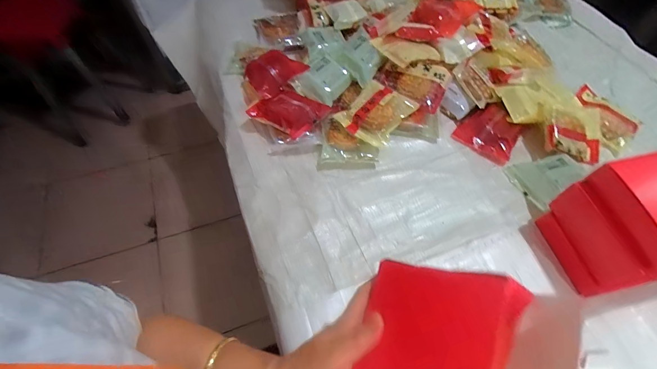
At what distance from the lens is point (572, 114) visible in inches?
23.57

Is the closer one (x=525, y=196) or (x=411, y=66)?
(x=525, y=196)

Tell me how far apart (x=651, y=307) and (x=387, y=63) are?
0.583m

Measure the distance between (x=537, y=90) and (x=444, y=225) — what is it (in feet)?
1.083

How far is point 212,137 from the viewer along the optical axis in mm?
1470

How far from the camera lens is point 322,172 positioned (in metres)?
0.603

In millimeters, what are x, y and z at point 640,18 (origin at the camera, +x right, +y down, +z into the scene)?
(1461, -777, 1516)

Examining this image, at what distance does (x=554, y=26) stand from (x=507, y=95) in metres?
0.378

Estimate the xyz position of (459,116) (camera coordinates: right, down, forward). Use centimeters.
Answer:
(26.6, -13.9, 66.0)

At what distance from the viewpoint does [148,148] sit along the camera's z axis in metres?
1.484

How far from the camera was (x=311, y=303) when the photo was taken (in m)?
0.470

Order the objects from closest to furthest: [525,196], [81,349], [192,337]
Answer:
[81,349]
[192,337]
[525,196]

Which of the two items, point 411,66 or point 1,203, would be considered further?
point 1,203

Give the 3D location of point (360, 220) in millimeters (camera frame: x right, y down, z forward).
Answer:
(55, 62, 551)

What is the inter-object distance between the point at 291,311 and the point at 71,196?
4.671 feet

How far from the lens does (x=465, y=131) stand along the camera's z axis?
0.635 meters

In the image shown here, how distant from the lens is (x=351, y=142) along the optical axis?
0.619 meters

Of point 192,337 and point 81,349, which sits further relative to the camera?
point 192,337

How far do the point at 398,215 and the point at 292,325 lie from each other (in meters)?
0.244

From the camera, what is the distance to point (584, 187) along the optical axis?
43.7 centimetres

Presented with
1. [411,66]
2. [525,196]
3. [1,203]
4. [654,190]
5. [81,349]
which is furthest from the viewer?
[1,203]

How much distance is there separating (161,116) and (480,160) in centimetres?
139.6

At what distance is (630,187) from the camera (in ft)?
1.317
